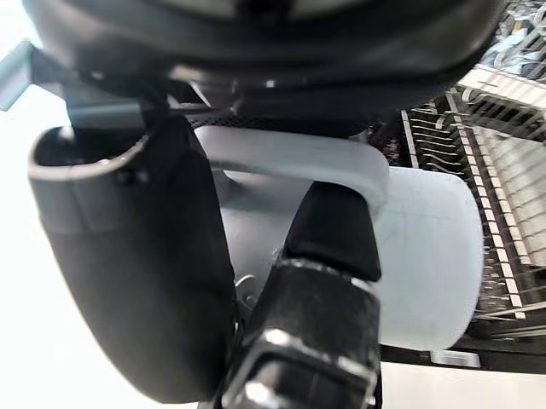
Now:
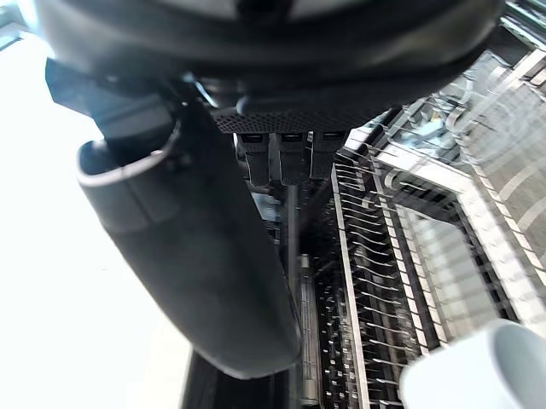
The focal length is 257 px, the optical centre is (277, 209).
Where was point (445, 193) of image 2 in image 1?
[531, 112]
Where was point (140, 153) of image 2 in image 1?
on the gripper
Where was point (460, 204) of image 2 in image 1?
[545, 122]
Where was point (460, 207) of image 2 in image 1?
[545, 125]
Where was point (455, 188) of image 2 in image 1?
[541, 106]
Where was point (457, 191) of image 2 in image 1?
[544, 108]
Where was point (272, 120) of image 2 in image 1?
on the gripper
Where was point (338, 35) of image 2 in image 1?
on the gripper
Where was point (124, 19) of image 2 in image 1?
on the gripper
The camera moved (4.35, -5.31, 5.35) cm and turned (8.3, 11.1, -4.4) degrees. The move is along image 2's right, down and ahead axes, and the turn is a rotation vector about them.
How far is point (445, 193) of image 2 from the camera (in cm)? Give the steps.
Match in image 1: (531, 112)
Lens distortion: too large to triangulate
Depth ≈ 72.6 cm
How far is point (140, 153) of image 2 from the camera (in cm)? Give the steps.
Match in image 1: it moves with the camera, so can't triangulate
Depth ≈ 5.0 cm
